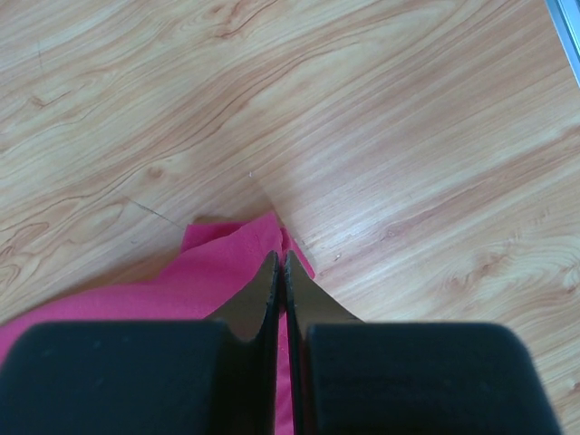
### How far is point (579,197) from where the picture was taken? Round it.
approximately 23 centimeters

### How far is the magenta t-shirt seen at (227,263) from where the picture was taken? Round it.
approximately 21 centimeters

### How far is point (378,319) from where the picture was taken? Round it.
approximately 24 centimeters

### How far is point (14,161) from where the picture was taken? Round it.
approximately 22 centimeters

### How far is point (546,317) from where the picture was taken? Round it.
approximately 24 centimeters

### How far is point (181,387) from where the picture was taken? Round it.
approximately 3 centimeters

